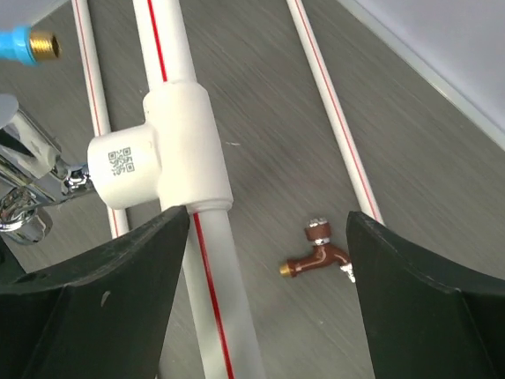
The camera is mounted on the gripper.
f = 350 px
How far sideways must you move the gripper to be aligned with the red-brown copper faucet? -> Right 8.2 centimeters.
The pipe at (30, 47) sideways from the fingers: how far? -> Left 16.4 centimeters.
Along the approach vector, what's the offset from the TCP to the pipe at (30, 47)? -> 13.4 centimeters.
How far ahead of the fingertips, along the approach axis, is the red-brown copper faucet? -> 15.4 centimeters.
